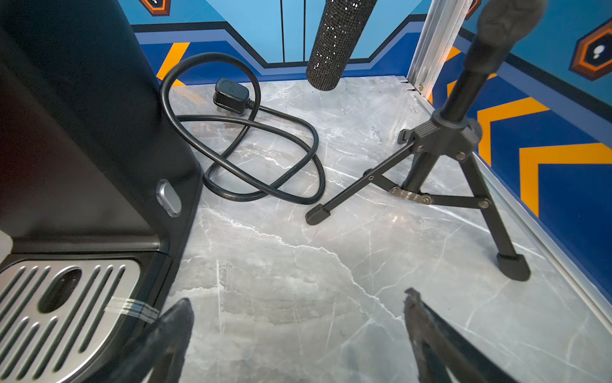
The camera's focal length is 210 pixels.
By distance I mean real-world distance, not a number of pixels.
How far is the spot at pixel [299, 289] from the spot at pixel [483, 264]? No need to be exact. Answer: around 16 cm
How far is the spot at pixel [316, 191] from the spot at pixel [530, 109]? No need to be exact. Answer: around 28 cm
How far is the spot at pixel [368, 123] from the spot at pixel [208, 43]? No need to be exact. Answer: around 30 cm
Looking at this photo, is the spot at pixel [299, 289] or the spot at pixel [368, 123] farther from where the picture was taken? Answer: the spot at pixel [368, 123]
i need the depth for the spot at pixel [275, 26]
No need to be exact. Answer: around 37 cm
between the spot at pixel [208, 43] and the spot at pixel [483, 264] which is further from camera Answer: the spot at pixel [208, 43]
